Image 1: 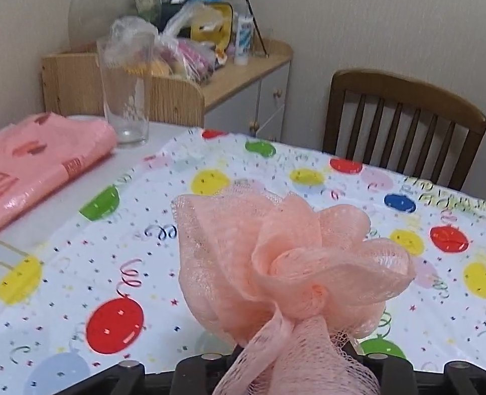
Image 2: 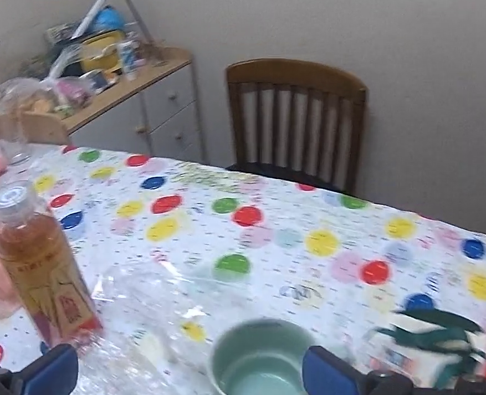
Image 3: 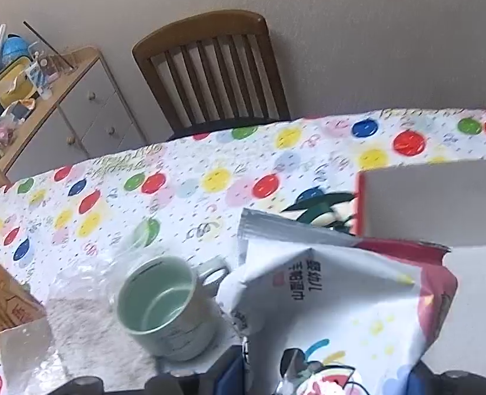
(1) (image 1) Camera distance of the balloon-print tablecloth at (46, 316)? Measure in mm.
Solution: About 243 millimeters.
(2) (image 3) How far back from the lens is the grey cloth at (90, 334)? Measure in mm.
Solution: About 453 millimeters.
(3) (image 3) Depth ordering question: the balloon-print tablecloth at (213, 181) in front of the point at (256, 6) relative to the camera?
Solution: Yes.
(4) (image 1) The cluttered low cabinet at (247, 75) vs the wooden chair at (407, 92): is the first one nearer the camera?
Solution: Yes.
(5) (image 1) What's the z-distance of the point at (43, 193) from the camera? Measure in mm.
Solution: About 372 millimeters.
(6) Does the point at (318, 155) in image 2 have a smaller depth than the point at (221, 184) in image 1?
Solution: No.
